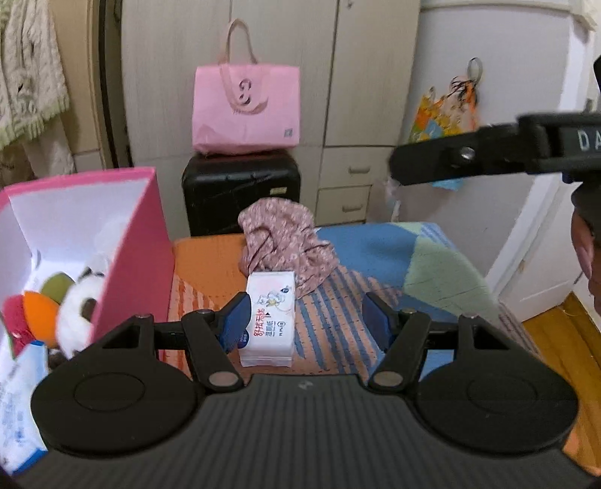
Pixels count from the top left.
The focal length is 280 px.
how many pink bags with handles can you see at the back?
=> just one
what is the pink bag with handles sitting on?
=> it's sitting on top of a black case.
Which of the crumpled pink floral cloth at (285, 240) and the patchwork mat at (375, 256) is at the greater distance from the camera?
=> The patchwork mat
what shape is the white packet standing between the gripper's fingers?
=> it's an upright rectangular block.
